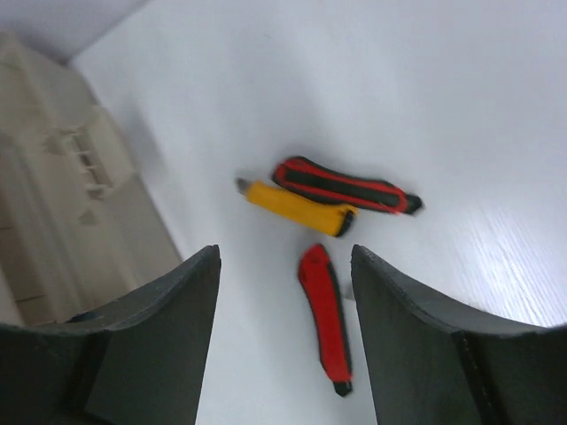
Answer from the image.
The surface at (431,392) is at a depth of 69 mm.
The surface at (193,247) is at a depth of 430 mm.
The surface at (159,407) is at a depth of 82 mm.
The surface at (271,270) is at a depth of 394 mm.
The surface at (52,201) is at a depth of 509 mm.
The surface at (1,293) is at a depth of 354 mm.
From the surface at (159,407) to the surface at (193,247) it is 359 mm.
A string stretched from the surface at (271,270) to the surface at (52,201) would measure 360 mm.
